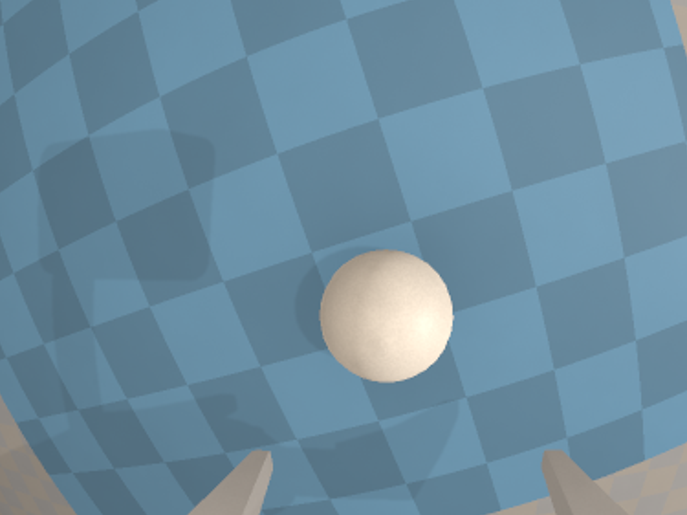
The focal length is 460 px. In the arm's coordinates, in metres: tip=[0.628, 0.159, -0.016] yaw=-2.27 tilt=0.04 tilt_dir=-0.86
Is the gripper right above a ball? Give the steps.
Ball: at (385, 316)
Spot straight below the gripper: (406, 373)
Error right in the image: about -0.006 m
Error up in the image: about 0.041 m
Image right, in the arm's axes = (cos(yaw), sin(yaw)) = (cos(-2.27), sin(-2.27)) = (-0.644, -0.765)
Image up, in the arm's axes = (-sin(yaw), cos(yaw)) = (0.765, -0.644)
Move = error right * image right + error up * image up = -0.006 * (-0.644, -0.765) + 0.041 * (0.765, -0.644) = (0.035, -0.022) m
Target = tip + move = (0.628, 0.159) + (0.035, -0.022) = (0.663, 0.137) m
Length of the move = sqrt(0.035^2 + (-0.022)^2) = 0.041 m
Lined up (within 0.02 m)? 0.041 >= 0.02, so no
